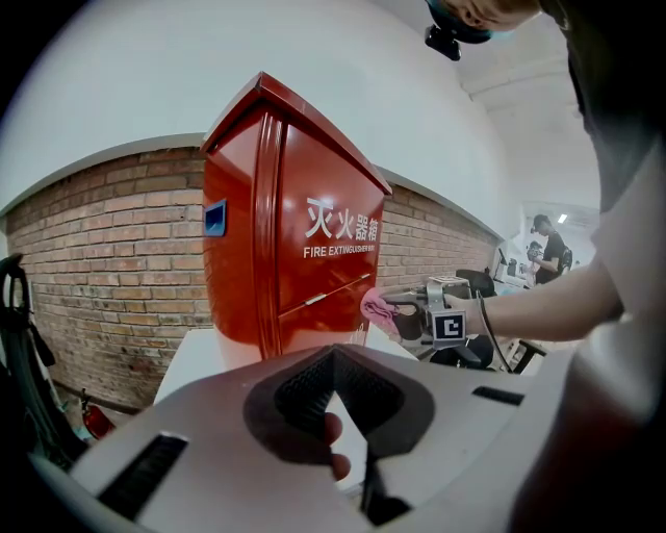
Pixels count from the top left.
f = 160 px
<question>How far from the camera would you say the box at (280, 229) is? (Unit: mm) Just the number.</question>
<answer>137</answer>
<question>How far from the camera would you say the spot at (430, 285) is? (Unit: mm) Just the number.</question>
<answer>270</answer>
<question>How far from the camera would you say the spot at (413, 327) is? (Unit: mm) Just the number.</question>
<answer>275</answer>
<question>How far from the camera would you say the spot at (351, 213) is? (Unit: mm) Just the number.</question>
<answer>235</answer>
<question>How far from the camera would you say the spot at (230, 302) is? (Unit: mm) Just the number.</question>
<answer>161</answer>
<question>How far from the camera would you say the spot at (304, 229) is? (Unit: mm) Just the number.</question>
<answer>161</answer>
